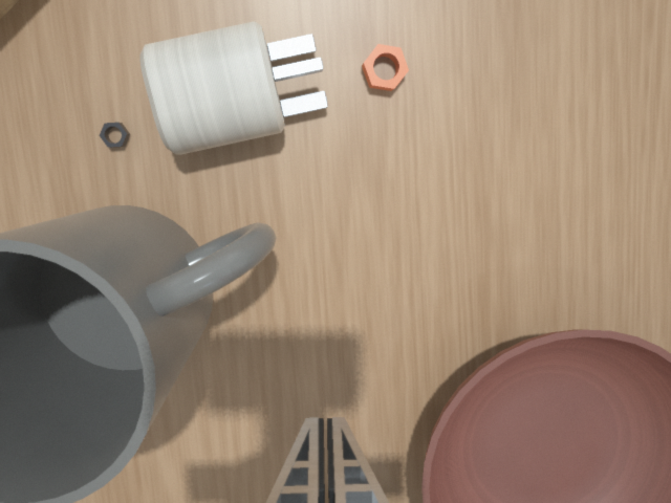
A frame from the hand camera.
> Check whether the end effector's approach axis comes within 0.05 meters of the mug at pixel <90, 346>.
Nope.
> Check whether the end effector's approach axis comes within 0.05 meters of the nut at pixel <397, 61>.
Nope.
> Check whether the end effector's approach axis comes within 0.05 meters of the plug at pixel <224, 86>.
Nope.
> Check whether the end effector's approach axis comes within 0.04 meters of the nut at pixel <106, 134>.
Nope.
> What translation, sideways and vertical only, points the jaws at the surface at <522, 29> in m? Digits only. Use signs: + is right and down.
(0.084, -0.087)
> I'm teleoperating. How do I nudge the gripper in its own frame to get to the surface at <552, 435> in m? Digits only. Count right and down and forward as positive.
(0.106, 0.089, 0.115)
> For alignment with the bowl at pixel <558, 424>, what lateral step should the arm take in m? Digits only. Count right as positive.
0.109
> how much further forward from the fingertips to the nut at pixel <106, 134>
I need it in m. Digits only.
0.133
